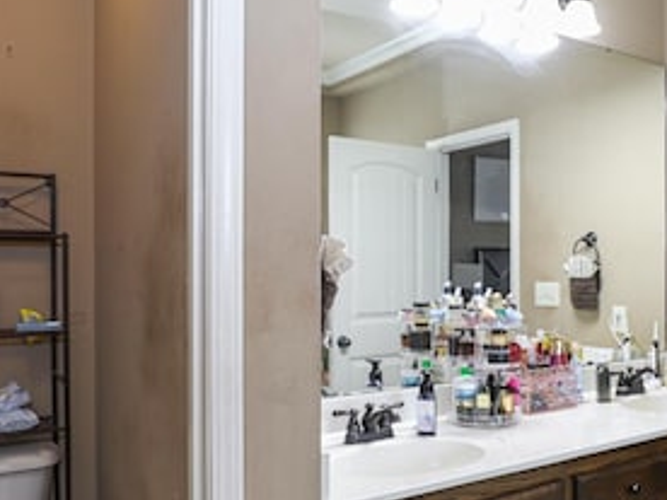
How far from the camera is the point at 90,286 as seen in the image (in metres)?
2.75

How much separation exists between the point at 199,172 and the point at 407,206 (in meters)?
1.06

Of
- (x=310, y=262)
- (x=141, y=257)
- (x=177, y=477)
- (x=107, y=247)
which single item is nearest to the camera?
(x=310, y=262)

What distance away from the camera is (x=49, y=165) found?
269 cm

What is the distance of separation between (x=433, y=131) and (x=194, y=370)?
130 centimetres

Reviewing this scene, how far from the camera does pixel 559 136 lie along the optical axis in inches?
104

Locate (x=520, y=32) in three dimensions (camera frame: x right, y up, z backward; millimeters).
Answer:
(645, 739, -2503)

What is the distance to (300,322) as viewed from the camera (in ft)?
4.62

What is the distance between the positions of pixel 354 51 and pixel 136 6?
23.7 inches

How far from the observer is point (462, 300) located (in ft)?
7.81

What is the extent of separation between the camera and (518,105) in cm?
254

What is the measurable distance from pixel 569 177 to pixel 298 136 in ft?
5.18

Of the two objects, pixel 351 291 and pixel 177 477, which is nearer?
pixel 177 477

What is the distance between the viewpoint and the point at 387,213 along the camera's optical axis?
2293mm

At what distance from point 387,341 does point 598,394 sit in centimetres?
84

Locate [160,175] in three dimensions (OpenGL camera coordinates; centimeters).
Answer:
(-41, 18, -198)

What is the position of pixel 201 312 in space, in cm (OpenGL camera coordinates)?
(-22, -11, -136)

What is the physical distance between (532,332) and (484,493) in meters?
0.99

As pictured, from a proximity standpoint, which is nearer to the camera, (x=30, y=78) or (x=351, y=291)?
(x=351, y=291)

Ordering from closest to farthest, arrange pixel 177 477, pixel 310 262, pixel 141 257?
pixel 310 262 < pixel 177 477 < pixel 141 257

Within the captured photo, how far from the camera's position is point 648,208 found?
9.16ft

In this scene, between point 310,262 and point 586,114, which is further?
point 586,114

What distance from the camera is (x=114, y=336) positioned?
2.45 m
